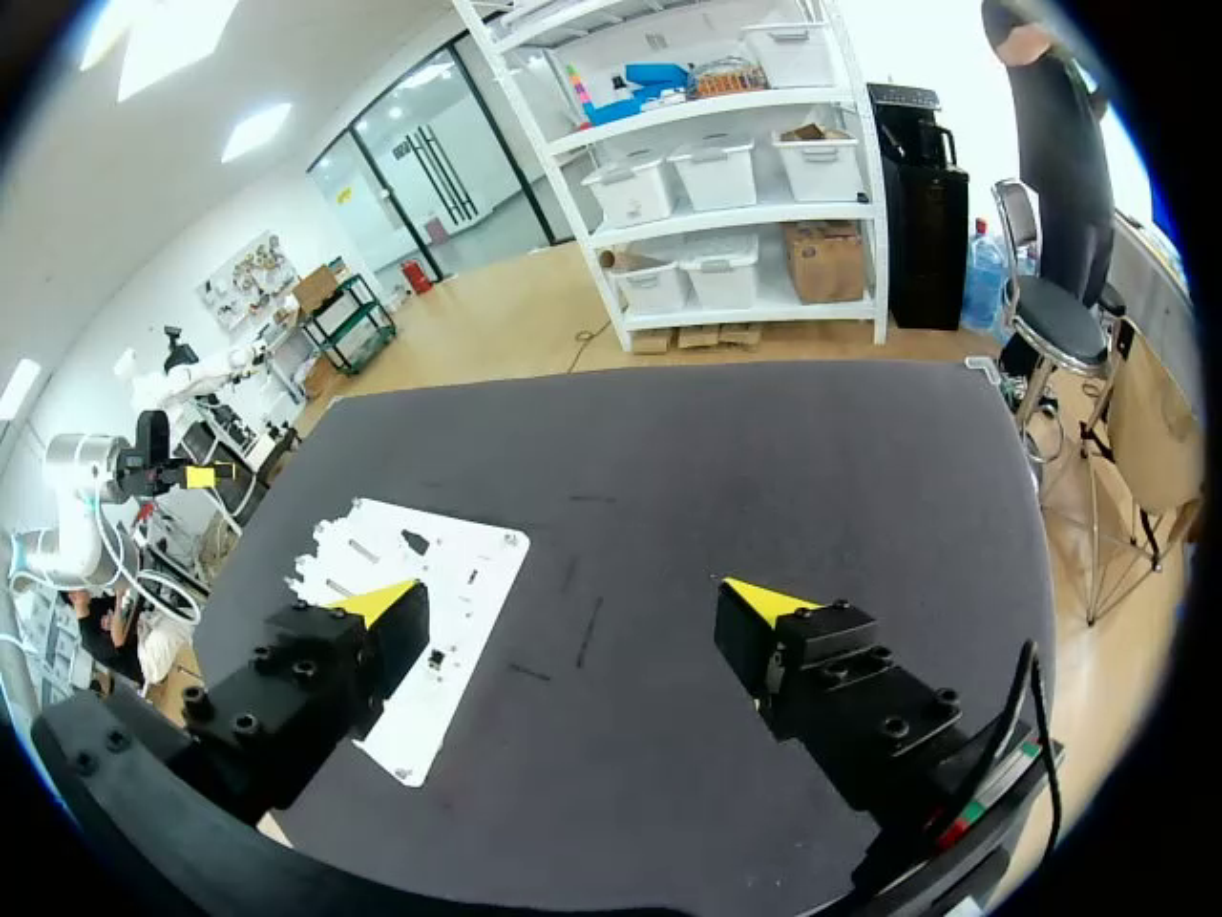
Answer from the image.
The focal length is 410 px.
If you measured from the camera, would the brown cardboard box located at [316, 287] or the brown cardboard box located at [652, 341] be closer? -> the brown cardboard box located at [652, 341]
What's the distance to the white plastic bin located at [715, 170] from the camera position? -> Somewhere near 100.1cm.
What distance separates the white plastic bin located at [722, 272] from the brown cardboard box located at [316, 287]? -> approx 306.3cm
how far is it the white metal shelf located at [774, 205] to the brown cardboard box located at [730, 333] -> Just about 54.4cm.
